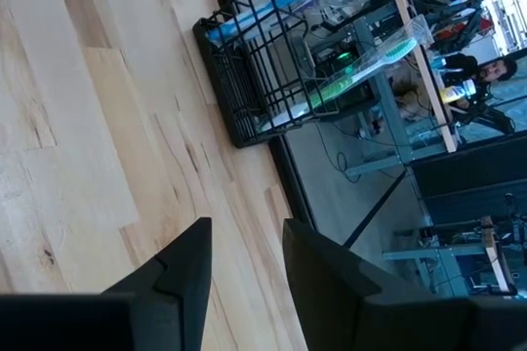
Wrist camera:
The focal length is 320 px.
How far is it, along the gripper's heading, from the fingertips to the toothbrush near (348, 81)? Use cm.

Around 25.8 cm.

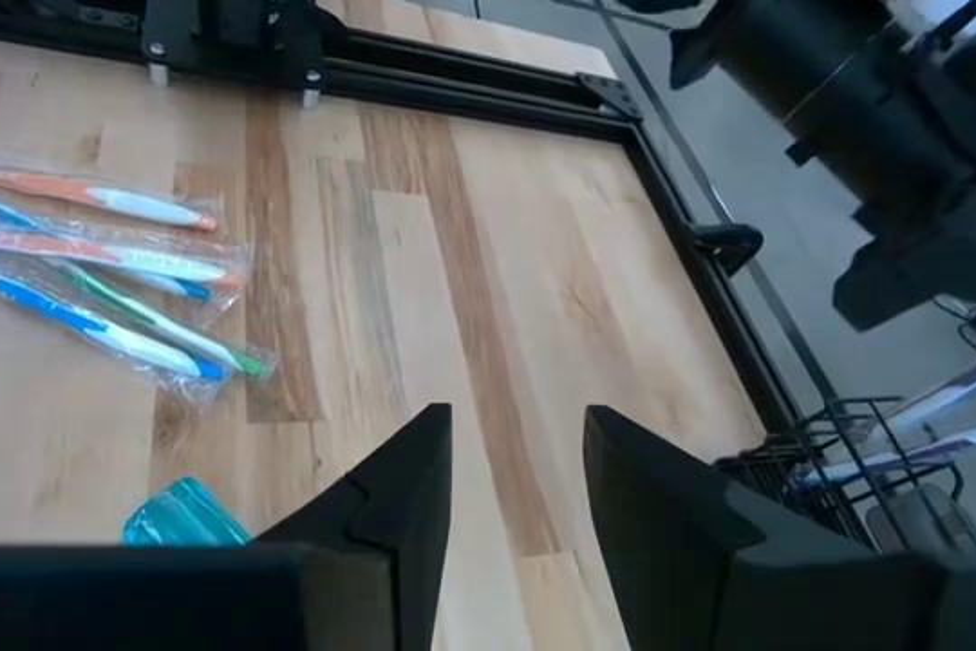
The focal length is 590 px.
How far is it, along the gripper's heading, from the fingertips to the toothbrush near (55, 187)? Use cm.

Around 24.8 cm.

